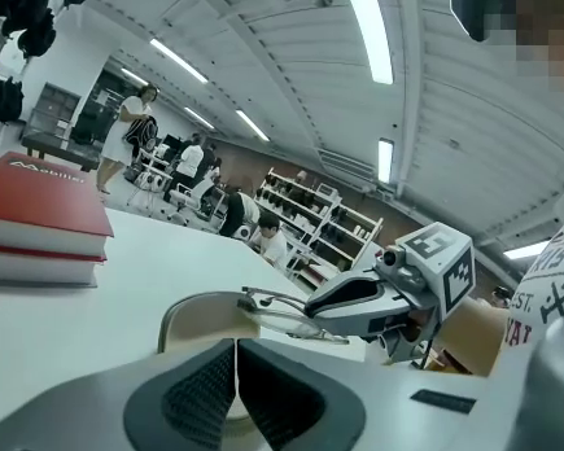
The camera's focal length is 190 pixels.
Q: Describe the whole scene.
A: A pale table in a large, brightly lit room holds a beige case, a pair of glasses and a stack of red-covered books. A second gripper with black-and-white square markers reaches in from the right. People, chairs and shelves full of items are visible in the background.
Q: What's the range from the camera to the point at x=209, y=338? In feet, please.
A: Around 0.7 feet.
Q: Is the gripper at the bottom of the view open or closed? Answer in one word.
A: Closed
Q: Can you see whether the point at x=158, y=149 or the case at pixel x=199, y=319 is farther from the camera?
A: The point at x=158, y=149.
Q: Depth of the point at x=355, y=187 from the viewer? In feet, please.
A: Around 15.0 feet.
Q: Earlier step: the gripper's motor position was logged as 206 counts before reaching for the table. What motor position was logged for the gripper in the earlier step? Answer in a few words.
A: 206 counts
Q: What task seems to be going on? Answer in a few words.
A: Handling glasses beside their case
